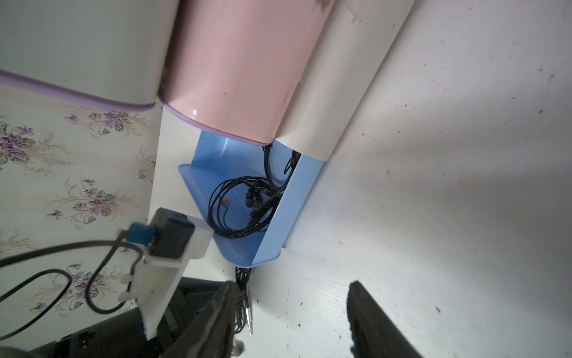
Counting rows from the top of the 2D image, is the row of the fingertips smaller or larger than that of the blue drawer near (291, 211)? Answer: larger
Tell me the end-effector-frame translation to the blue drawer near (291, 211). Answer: right: 0.2 cm, down: 2.6 cm, forward: 9.9 cm
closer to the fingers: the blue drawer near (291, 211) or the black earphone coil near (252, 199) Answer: the blue drawer
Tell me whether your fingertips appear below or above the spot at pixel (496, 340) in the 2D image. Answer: above
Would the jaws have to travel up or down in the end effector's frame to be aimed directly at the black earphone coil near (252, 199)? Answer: down
